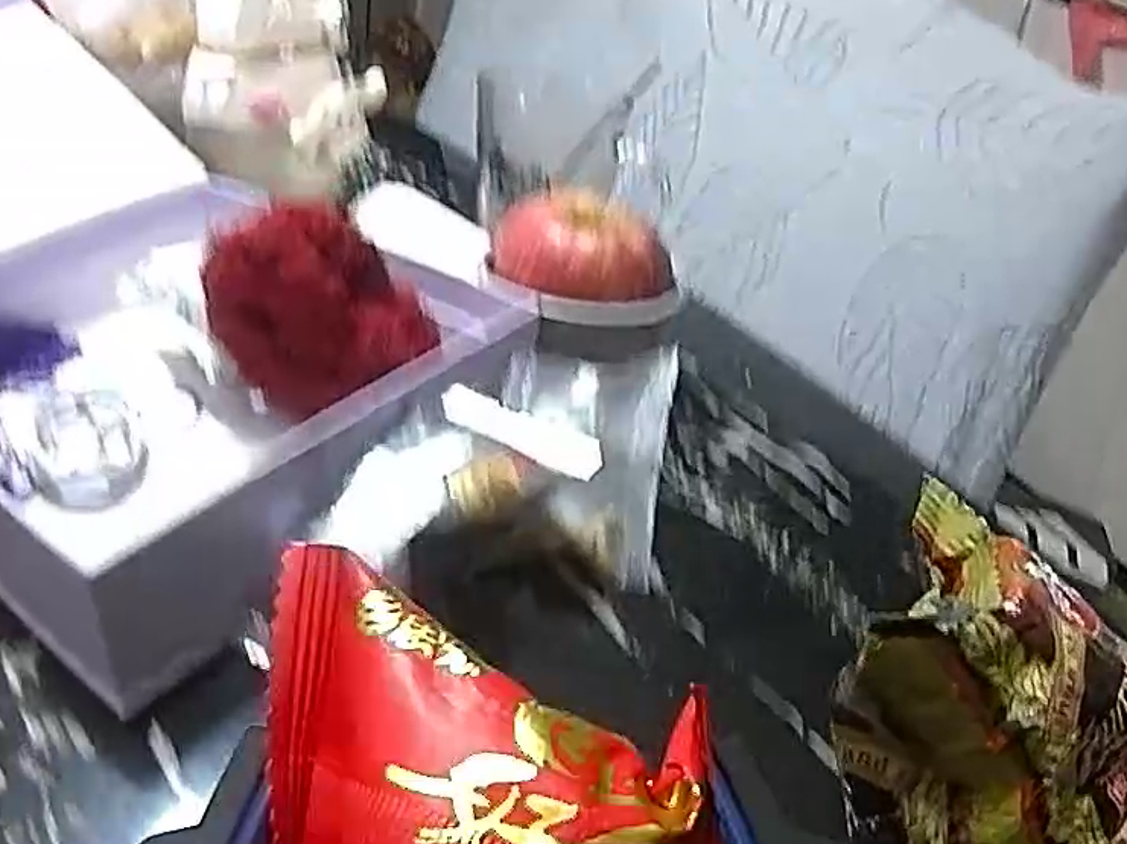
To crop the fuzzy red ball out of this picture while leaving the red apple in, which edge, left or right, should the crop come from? Left
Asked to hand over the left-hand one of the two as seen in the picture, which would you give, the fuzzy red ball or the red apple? The fuzzy red ball
